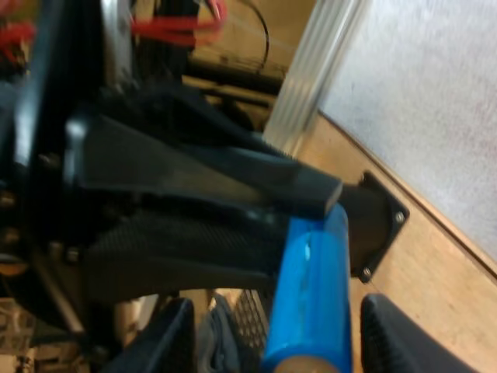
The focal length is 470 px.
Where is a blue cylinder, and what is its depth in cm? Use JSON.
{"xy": [309, 325], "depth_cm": 9.5}
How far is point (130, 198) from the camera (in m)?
0.172
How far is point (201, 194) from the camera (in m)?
0.141
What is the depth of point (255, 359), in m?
0.677
